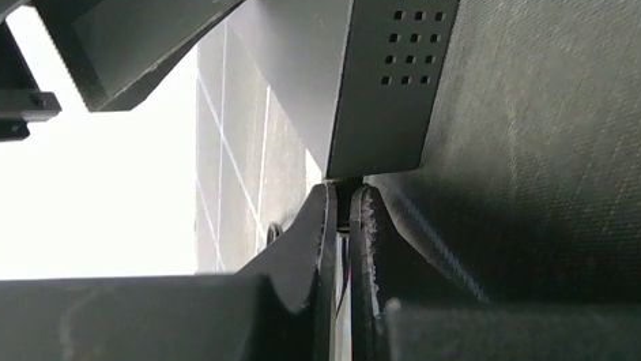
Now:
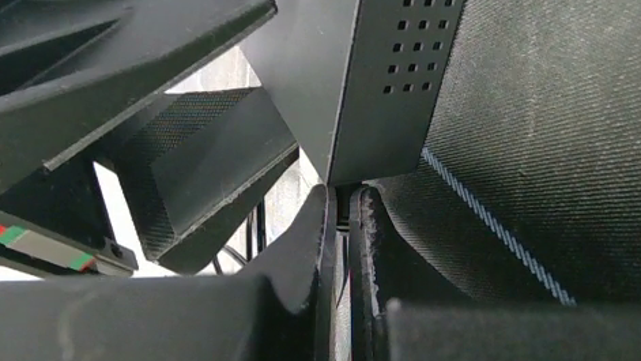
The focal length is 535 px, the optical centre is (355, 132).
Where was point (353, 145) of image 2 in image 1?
moved
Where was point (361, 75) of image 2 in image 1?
moved
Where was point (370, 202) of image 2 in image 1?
on the gripper
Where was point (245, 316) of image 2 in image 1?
on the gripper
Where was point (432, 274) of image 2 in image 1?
on the gripper
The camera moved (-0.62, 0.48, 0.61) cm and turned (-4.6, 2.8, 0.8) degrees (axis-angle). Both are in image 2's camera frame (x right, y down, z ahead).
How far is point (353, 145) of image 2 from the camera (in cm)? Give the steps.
Match in image 1: it moved, so can't triangulate
Depth by eye ≈ 12.2 cm
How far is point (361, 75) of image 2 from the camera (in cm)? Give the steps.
Match in image 1: it moved, so can't triangulate
Depth by eye ≈ 11.2 cm
